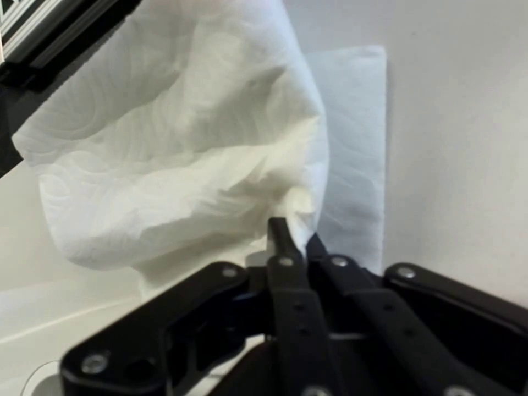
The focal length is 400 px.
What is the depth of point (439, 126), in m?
0.150
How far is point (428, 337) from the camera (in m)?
0.086
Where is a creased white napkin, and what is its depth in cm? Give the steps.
Pixel: (173, 144)
Endpoints: (15, 144), (384, 144)
Size in pixels = 384 − 15 = 369 px
Actual size ≈ 18.3 cm
Distance = focal length × actual size / size in pixels = 400 × 18.3 / 369 = 19.8 cm
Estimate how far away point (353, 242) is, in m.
0.165
